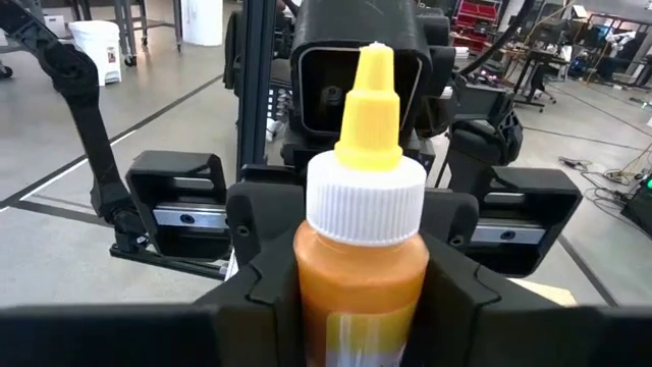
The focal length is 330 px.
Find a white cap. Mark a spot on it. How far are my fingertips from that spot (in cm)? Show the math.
Where the fingertips would meet: pixel (356, 237), depth ≈ 10.9 cm
White cap: pixel (363, 203), depth ≈ 6.7 cm
Forward = object depth − fingertip depth = 6.7 − 10.9 = -4.2 cm
Right of the fingertips ≈ -0.3 cm
Down from the fingertips ≈ -1.4 cm
Distance = √(forward² + right² + down²) = √((-4.2)² + (-0.3)² + (-1.4)²) = 4.4 cm
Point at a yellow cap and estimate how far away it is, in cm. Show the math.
Position in the image: (368, 149)
Opposite edges: (368, 46), (368, 170)
Span in the image = 170 − 46 = 124 px
Real span ≈ 2.6 cm
Distance = focal length × real span / span in the image = 330 × 2.6 / 124 = 6.9 cm
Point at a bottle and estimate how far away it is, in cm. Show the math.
Position in the image: (361, 251)
Opposite edges: (307, 207), (422, 203)
Span in the image = √((422 − 307)² + (207 − 203)²) = 115 px
Real span ≈ 2.6 cm
Distance = focal length × real span / span in the image = 330 × 2.6 / 115 = 7.5 cm
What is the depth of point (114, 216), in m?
0.621
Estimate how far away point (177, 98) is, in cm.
364.0
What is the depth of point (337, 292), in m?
0.071
